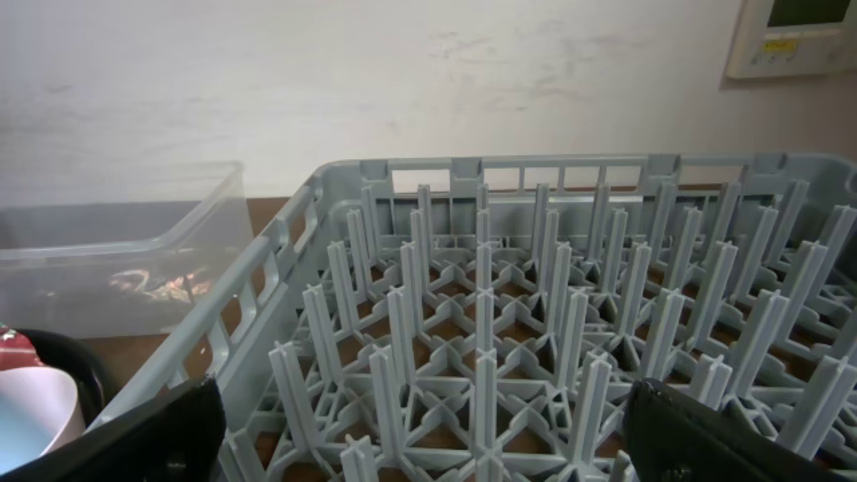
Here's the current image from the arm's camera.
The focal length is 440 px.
[request] From what the wrist cam shows, up or down to be dead-on the small white cup?
[reply] Down
